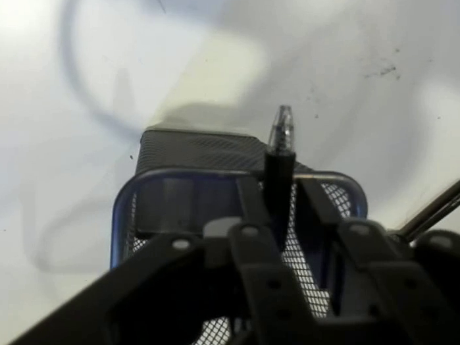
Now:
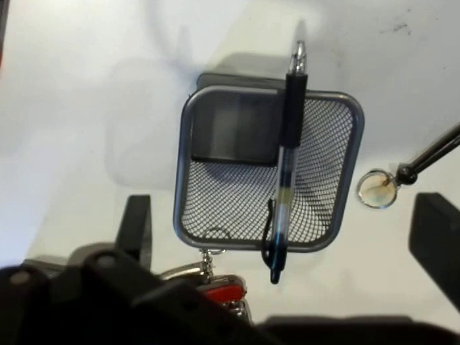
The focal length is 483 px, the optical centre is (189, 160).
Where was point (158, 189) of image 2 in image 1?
[96, 271]
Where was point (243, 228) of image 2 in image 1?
hidden
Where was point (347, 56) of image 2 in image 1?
[326, 105]
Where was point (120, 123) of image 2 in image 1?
[41, 193]
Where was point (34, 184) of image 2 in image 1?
out of view
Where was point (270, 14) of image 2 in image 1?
[230, 54]
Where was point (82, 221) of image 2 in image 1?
out of view
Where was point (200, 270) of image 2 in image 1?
out of view
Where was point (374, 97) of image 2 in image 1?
[358, 154]
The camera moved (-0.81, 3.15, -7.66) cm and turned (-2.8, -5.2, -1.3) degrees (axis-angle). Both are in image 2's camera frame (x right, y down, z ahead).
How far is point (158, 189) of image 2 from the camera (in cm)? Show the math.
In image 1: (96, 271)
Lens distortion: small
Without the rotation = (96, 271) rotated by (2.8, 5.2, 1.3) degrees = (139, 244)
Disparity in y = 244 - 189 = 55 px
Pixels from centre = 244 - 160 = 84 px
Depth = (focal length * move down - pixels from centre * move ahead) / disparity = (483 * 3.15 - 84 * (-7.66)) / 55 = (1521.45 - (-643.44)) / 55 = 2164.89 / 55 = 39.4 cm
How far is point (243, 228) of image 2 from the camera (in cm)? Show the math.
In image 1: hidden, so can't triangulate
Depth ≈ 38.8 cm
